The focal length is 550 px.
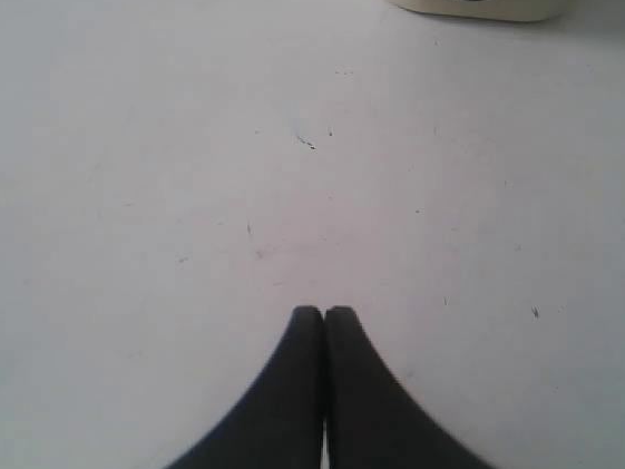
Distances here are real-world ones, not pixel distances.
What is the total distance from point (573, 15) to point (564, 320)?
0.904 feet

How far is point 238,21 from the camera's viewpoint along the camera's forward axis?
382 mm

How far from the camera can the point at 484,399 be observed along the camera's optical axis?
0.736ft

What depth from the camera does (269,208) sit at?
0.913 feet

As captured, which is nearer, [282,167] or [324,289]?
[324,289]

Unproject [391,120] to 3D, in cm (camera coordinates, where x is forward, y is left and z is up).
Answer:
(32.5, -4.7, 6.8)

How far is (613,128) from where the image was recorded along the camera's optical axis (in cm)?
33.4

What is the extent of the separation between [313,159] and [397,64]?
0.11 m

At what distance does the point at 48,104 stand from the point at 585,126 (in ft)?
1.05

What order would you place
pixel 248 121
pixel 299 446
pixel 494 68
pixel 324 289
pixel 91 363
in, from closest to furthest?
1. pixel 299 446
2. pixel 91 363
3. pixel 324 289
4. pixel 248 121
5. pixel 494 68

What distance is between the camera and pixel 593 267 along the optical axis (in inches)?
10.57

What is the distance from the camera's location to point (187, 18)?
0.38 m

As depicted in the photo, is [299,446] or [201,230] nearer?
[299,446]

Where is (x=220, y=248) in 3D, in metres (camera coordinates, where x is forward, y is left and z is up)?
(0.261, 0.044, -0.007)

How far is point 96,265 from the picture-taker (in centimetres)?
25.2

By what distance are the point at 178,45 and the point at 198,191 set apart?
134 mm

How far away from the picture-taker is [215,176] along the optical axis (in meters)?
0.29

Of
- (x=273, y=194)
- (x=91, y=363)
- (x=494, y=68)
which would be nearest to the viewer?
(x=91, y=363)

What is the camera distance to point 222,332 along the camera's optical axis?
23.5 centimetres

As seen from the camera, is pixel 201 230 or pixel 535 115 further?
pixel 535 115

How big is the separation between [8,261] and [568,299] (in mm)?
256

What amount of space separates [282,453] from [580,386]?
201 millimetres

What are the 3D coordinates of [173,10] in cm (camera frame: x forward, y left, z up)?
(38.7, 10.0, 16.1)
